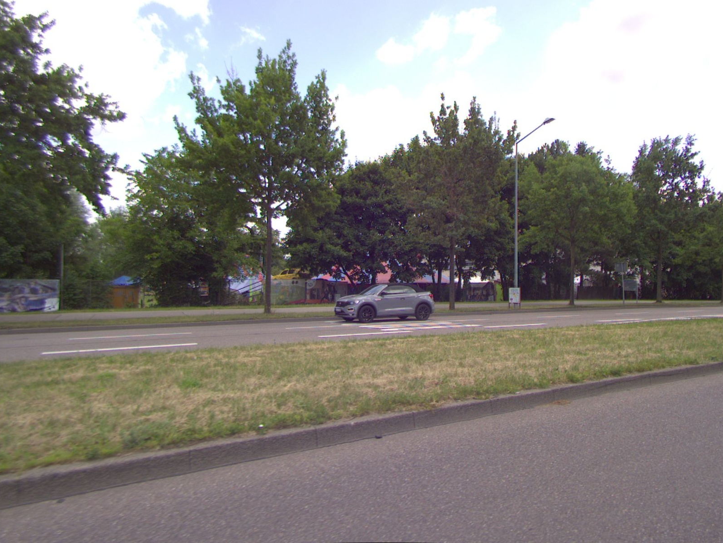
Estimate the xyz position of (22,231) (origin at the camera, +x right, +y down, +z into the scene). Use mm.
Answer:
(-17115, -1940, 23639)

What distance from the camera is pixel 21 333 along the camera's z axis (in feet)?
43.5

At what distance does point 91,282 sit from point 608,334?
27.6m

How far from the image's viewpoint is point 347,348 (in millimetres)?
7816

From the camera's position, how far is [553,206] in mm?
25944

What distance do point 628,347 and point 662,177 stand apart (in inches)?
1306

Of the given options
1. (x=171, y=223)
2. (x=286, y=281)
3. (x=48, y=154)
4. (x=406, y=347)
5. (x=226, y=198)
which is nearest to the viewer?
(x=406, y=347)

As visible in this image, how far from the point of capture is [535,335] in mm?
9634

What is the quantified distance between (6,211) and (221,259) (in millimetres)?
10861

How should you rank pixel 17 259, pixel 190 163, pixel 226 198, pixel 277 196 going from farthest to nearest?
pixel 17 259 > pixel 277 196 > pixel 226 198 > pixel 190 163

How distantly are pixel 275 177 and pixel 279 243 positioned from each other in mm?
16583

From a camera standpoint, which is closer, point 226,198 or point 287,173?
point 287,173

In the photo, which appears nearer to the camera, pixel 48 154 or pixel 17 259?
pixel 48 154

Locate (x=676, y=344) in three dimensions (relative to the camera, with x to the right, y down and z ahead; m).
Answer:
(5.65, 1.25, 7.64)

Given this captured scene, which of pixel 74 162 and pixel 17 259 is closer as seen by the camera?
pixel 74 162

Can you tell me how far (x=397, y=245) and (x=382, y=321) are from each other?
16.0 m

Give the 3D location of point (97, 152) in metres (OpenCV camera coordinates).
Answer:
(-8.64, -3.73, 15.18)

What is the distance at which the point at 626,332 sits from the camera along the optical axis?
9.31m

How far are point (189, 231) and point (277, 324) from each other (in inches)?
506

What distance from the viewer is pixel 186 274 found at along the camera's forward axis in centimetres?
2947

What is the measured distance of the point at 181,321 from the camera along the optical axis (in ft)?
53.8

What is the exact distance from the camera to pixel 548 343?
779cm

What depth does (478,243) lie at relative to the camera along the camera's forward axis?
4107 centimetres
